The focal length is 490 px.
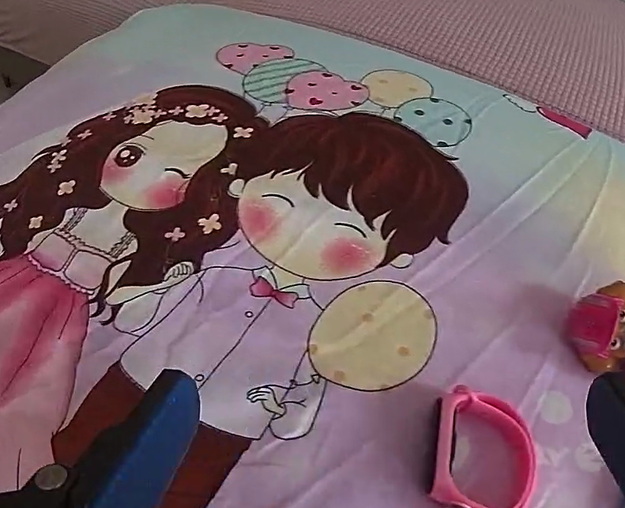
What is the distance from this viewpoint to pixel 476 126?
339mm

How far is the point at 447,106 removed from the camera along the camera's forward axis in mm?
354

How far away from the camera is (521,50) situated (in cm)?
43.9

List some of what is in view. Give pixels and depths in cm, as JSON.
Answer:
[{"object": "pink wristband", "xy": [483, 459], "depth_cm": 19.8}]

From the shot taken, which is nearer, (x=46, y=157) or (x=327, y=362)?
(x=327, y=362)

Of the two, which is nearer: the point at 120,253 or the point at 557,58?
the point at 120,253

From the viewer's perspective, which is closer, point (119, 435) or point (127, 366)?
point (119, 435)

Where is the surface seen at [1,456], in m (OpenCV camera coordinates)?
(-0.157, 0.098, 0.189)

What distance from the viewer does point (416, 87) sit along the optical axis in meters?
0.370

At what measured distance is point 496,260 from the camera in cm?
26.3

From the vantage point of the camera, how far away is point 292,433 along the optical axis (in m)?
0.208

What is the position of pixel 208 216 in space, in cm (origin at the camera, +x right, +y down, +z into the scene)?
(-6.2, -2.2, 28.3)

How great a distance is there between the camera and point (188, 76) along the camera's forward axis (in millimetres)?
367

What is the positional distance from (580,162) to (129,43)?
41.3 centimetres

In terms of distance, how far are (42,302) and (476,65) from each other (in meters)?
0.413

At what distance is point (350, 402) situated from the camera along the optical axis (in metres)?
0.219

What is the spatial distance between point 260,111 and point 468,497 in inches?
10.97

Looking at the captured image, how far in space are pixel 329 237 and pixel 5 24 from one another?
3.043 feet
